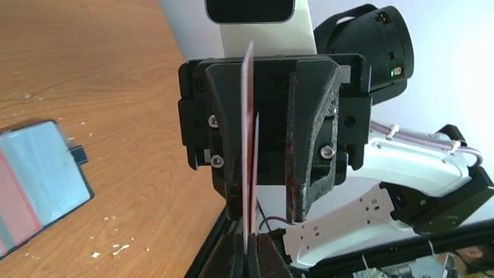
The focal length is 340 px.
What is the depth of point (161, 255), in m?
0.492
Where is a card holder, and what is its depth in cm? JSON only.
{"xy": [24, 181], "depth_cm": 32.4}
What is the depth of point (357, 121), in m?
0.189
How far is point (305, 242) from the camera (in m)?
0.563
